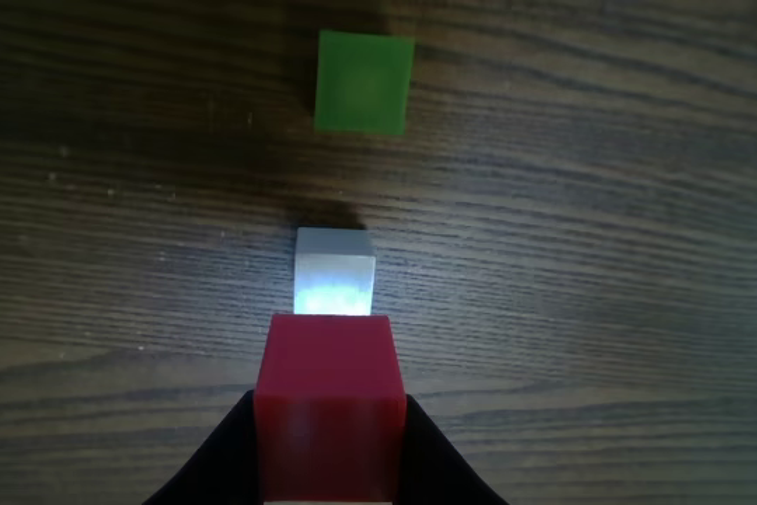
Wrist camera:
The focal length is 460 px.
<question>Q: distance between the white cube located at <335, 271> and the red cube located at <331, 400>?
(1) 2.7 in
(2) 4.5 in
(3) 7.5 in
(4) 1.6 in</question>
<answer>(1) 2.7 in</answer>
<question>I need the width of the green cube located at <365, 82>.
(1) 0.5 in
(2) 1.0 in</question>
<answer>(2) 1.0 in</answer>
<question>How far does the tabletop located at <51, 211> lie from the point of view of this shot?
(1) 47.3 in
(2) 12.6 in
(3) 6.5 in
(4) 24.4 in</question>
<answer>(3) 6.5 in</answer>
<question>What's the camera's distance to the red cube located at <331, 400>?
(1) 1.6 in
(2) 0.5 in
(3) 0.9 in
(4) 3.1 in</question>
<answer>(4) 3.1 in</answer>
